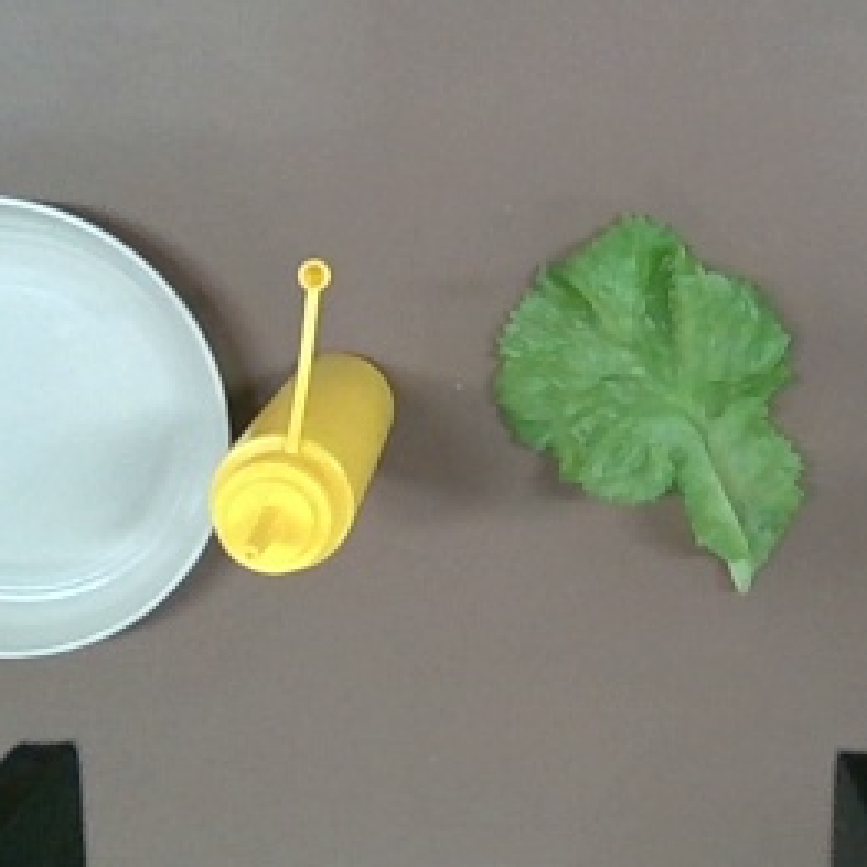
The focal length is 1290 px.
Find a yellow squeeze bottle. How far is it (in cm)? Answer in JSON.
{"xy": [292, 484], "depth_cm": 40.7}
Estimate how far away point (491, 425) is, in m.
0.56
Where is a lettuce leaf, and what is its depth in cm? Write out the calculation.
Position in the image: (646, 359)
Opposite edges: (527, 295), (802, 472)
Size in the image = sqrt((802 - 527)^2 + (472 - 295)^2) = 327 px
True size ≈ 14.3 cm
Distance from the camera = focal length * true size / size in the image = 1290 * 14.3 / 327 = 56.4 cm
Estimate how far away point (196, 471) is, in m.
0.55
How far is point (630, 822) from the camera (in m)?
0.59
